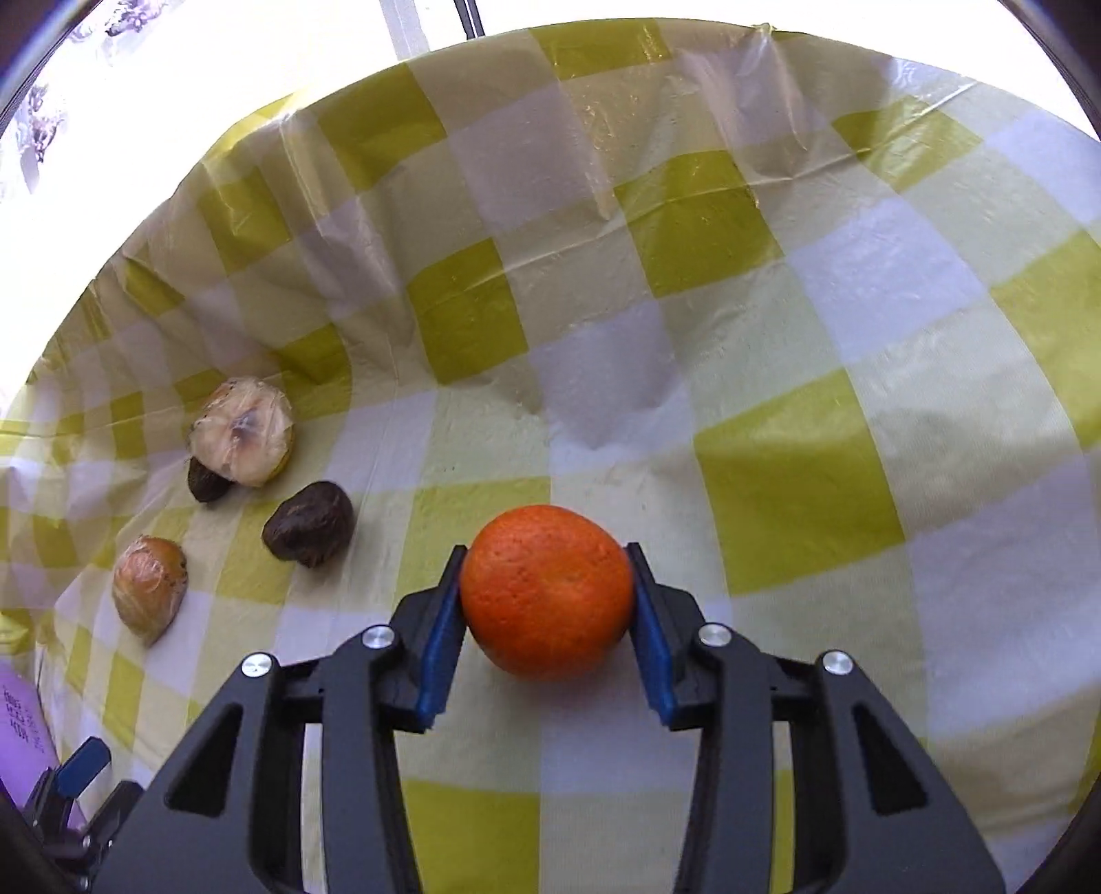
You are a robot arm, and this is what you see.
In this photo, with respect to the yellow-and-white checked cloth @ (792, 482), does the orange @ (548, 592) appear left or right? Left.
In this gripper camera view, is the orange @ (548, 592) too wide to fit between fingers that open to 2 cm? True or false? True.
